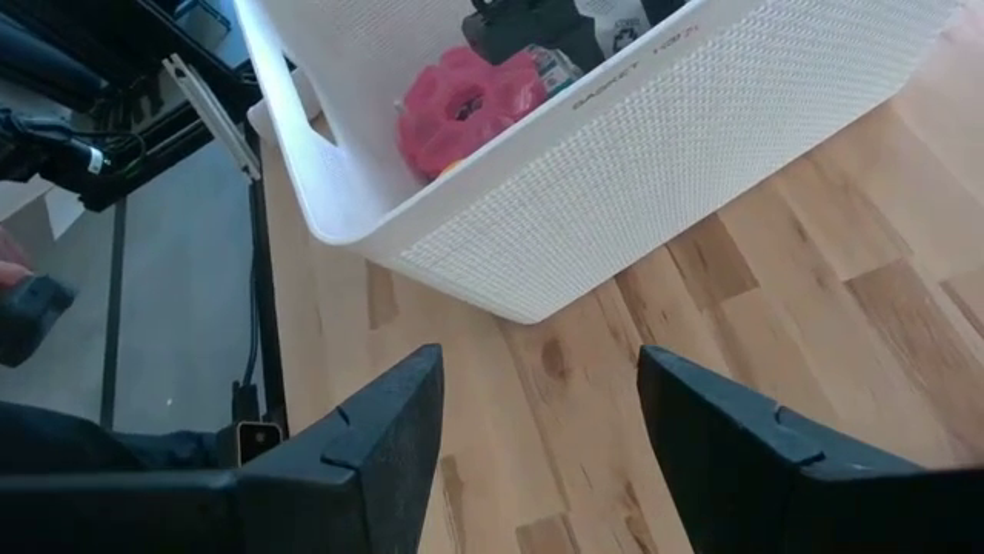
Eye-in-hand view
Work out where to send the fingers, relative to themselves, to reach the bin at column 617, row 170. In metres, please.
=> Approximately 0.045 m to the right, 0.020 m up and 0.151 m forward.
